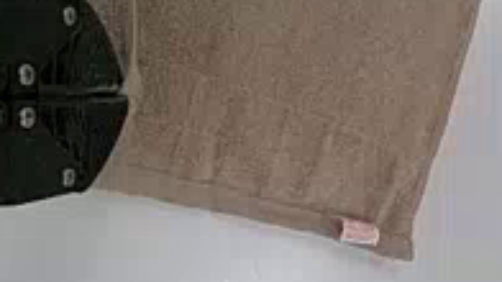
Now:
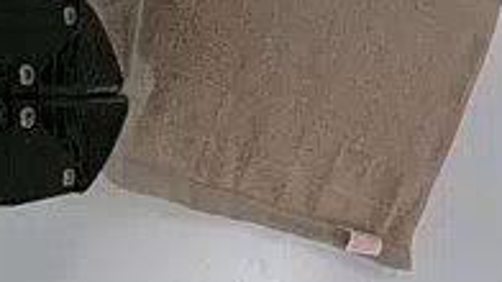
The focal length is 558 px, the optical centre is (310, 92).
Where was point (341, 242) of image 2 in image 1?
[334, 232]
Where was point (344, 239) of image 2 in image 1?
[337, 229]
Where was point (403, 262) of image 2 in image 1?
[404, 252]
